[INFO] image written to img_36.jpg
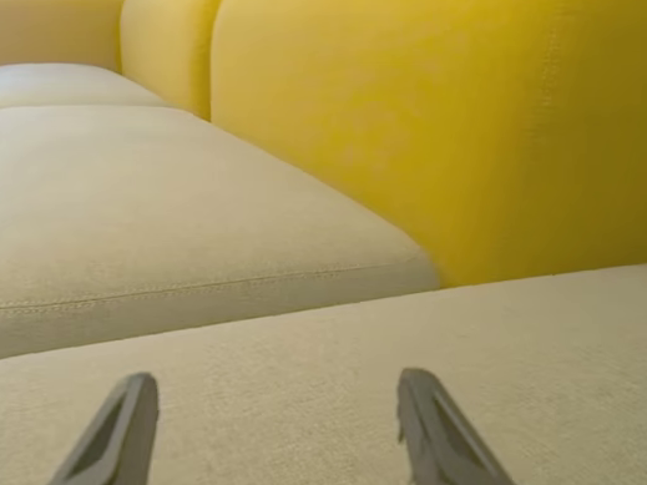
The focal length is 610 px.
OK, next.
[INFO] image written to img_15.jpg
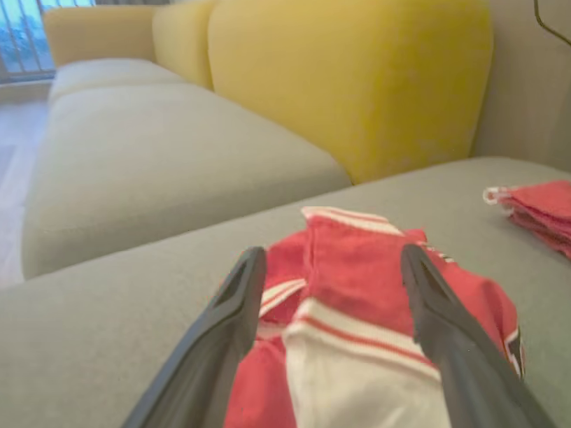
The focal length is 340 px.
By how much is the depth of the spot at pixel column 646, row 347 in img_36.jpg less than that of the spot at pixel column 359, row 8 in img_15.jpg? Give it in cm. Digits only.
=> 22.4
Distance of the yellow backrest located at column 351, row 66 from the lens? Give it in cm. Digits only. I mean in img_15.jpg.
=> 68.5
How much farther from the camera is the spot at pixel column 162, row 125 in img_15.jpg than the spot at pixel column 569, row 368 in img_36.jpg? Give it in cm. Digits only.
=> 49.0
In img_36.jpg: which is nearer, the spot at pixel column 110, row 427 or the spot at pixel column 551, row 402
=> spot at pixel column 110, row 427
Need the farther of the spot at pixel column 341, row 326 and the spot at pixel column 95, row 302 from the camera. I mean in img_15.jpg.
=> spot at pixel column 95, row 302
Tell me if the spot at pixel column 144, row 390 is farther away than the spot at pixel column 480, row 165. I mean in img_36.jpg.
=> No.
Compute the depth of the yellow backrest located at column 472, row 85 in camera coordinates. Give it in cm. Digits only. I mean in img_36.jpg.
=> 74.7
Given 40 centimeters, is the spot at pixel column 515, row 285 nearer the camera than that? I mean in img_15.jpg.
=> Yes.
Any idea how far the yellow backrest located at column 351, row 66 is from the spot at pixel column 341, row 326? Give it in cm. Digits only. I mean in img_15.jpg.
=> 65.1
